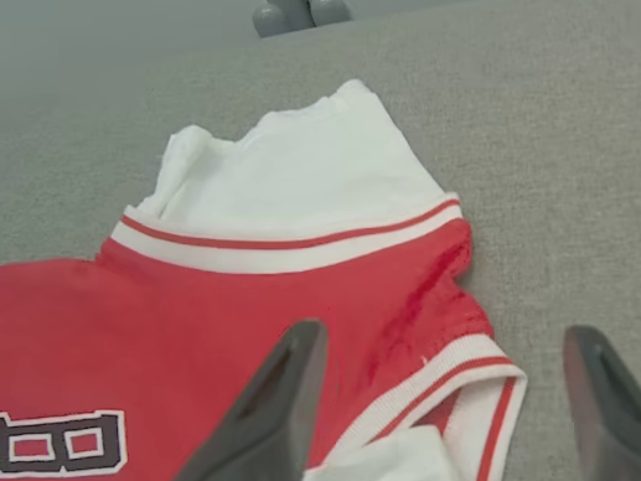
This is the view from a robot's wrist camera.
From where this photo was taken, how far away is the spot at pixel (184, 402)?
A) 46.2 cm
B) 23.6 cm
B
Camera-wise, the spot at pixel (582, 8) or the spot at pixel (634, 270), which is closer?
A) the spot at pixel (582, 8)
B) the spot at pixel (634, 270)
B
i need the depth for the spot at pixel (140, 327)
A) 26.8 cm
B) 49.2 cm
A
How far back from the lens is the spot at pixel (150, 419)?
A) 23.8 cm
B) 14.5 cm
A
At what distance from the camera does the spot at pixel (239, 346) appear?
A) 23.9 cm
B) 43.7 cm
A
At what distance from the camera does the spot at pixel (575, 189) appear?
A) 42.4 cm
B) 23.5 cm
B
